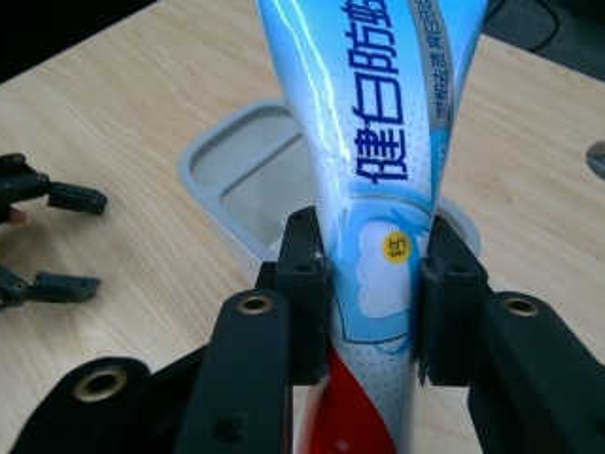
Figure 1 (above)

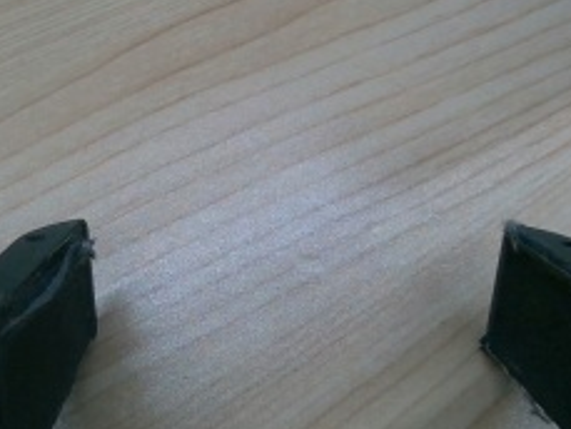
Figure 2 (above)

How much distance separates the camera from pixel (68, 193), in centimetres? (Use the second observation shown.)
Estimated at 11.6 cm.
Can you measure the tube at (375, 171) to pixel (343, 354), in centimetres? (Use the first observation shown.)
Approximately 3.7 cm.
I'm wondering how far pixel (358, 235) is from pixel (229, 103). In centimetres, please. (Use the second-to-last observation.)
~36.1 cm
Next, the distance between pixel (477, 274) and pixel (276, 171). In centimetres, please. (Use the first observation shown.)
Roughly 15.7 cm.
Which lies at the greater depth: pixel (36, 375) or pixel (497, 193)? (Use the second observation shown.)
I think pixel (497, 193).
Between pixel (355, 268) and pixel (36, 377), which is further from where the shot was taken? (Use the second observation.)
It's pixel (355, 268).
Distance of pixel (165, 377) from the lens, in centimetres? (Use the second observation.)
I'd estimate 10.0 cm.
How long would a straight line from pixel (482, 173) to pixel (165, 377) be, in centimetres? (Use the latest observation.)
It comes to 8.3 cm.
